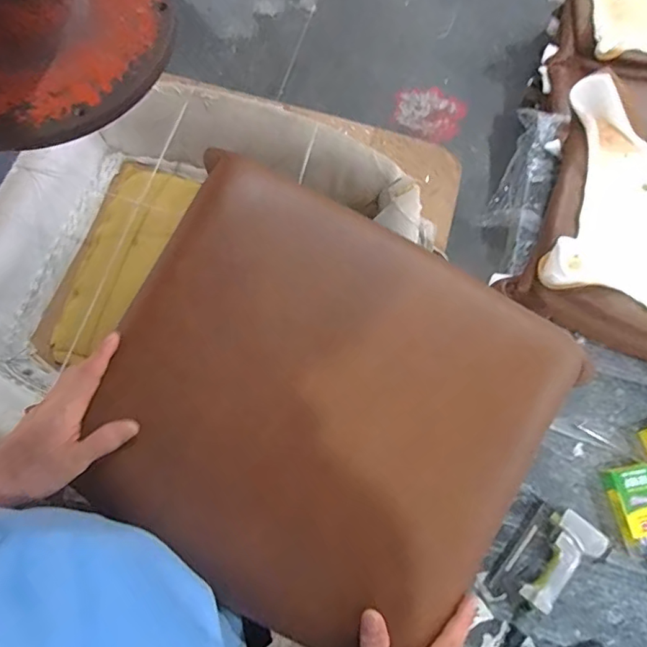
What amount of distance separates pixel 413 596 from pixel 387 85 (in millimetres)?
2042

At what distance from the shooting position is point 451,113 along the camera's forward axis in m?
2.035

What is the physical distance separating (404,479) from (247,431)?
0.166m

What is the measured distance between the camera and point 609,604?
2.895 feet

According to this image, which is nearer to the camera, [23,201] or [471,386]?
[471,386]

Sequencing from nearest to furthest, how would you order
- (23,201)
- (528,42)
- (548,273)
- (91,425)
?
(91,425) → (23,201) → (548,273) → (528,42)

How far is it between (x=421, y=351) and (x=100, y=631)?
0.377 meters

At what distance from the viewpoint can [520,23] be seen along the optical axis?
6.829ft

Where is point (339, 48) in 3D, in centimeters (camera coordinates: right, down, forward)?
(6.7, -121.0, 213.7)

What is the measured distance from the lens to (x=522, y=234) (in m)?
1.062

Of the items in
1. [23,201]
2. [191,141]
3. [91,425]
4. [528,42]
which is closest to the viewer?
[91,425]

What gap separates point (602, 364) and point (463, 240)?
3.138 ft

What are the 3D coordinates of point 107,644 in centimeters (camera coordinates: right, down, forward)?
(-11.9, 17.6, 27.4)

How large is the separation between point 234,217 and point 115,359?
0.197 m

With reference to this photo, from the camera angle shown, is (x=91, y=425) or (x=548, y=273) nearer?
(x=91, y=425)

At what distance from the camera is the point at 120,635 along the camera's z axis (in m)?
0.288

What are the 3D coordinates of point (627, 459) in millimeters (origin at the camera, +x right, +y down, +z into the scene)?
(558, 250, 956)

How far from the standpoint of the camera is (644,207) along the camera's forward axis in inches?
37.82

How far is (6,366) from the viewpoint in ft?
2.041

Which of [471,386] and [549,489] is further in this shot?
[549,489]

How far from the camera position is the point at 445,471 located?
510 mm

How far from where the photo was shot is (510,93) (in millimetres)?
1983

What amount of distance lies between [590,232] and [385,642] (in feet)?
2.642
